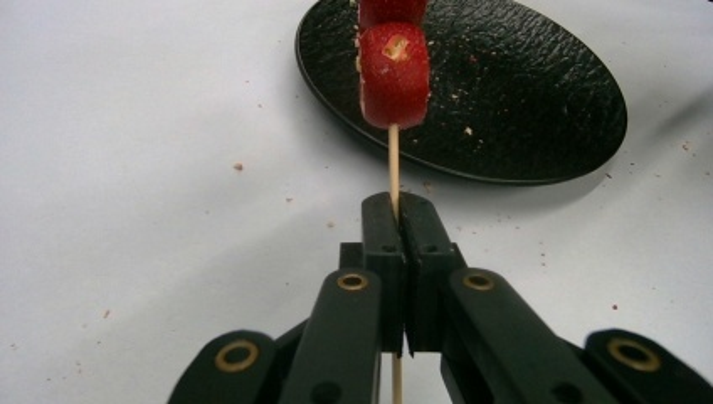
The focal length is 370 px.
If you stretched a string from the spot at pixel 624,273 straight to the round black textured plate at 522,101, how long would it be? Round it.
About 0.12 m.
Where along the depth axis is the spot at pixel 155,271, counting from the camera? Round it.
About 0.15 m.
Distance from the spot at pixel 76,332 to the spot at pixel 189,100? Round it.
About 0.13 m.
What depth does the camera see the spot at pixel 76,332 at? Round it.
About 0.13 m.
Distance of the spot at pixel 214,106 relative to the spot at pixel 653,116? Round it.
About 0.30 m.
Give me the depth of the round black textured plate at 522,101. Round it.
About 0.23 m.
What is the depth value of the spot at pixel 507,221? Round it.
About 0.19 m.
